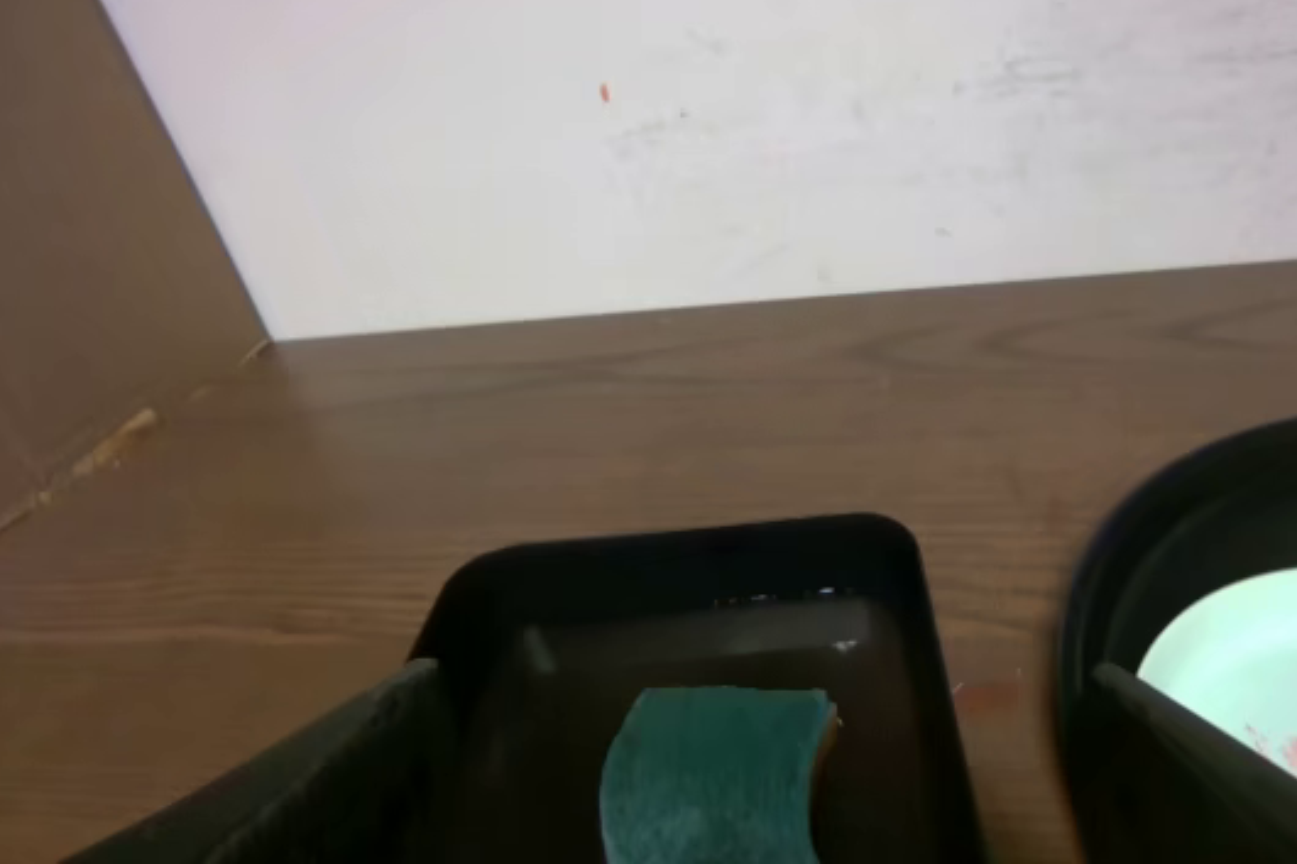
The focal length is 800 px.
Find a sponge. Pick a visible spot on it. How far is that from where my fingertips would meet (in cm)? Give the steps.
Where the fingertips would meet: pixel (757, 706), depth ~ 9.5 cm
Sponge: pixel (718, 772), depth ~ 24.0 cm
Ahead = object depth - fingertip depth = 24.0 - 9.5 = 14.5 cm
Right of the fingertips ~ -1.3 cm
Down from the fingertips ~ 7.1 cm
Straight-line distance = sqrt(ahead**2 + right**2 + down**2) = sqrt(14.5**2 + (-1.3)**2 + 7.1**2) = 16.2 cm
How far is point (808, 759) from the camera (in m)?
0.24
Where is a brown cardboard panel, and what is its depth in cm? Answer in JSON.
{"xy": [86, 253], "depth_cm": 54.5}
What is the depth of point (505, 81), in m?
0.55
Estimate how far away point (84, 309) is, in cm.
54.3
